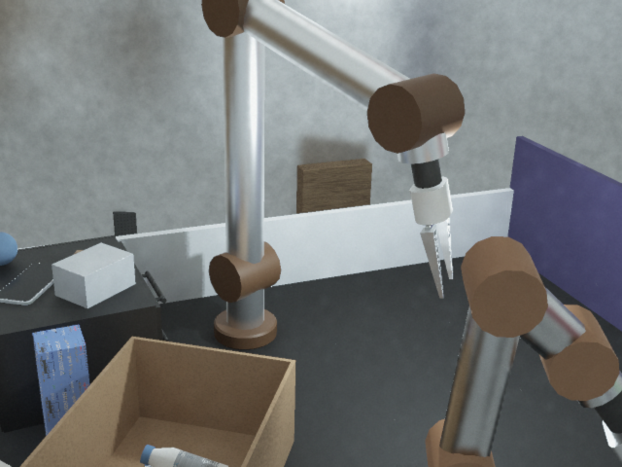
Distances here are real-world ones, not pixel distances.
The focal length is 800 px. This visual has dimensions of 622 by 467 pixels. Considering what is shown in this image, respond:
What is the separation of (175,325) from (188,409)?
37.1 cm

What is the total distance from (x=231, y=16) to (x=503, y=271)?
0.752m

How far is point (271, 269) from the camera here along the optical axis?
1.690 m

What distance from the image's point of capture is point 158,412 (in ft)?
4.824

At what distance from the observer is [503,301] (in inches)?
37.60

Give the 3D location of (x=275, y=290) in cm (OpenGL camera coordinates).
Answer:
(-8.7, -14.0, -196.2)

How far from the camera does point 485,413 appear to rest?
104.0cm

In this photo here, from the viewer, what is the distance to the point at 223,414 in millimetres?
1439

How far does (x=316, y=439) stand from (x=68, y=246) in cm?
67.6

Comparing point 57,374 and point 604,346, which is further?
point 57,374

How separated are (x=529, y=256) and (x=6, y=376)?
3.022ft

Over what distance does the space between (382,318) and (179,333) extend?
1.521ft

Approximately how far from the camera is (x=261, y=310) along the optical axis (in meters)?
1.728

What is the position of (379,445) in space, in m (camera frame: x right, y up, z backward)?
(0.123, -0.379, -1.428)

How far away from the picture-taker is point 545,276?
206.0 cm

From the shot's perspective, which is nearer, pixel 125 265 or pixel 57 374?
pixel 57 374

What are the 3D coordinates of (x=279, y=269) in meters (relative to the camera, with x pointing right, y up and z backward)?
(-0.067, -0.076, -1.706)

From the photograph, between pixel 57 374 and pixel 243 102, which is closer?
pixel 57 374

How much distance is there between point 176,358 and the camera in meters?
1.414

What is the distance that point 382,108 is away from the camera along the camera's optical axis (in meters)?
1.205

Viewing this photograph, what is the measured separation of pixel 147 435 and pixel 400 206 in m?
0.901

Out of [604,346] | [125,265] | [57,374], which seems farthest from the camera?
[125,265]

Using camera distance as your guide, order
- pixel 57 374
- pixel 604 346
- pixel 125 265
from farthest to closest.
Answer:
pixel 125 265
pixel 57 374
pixel 604 346
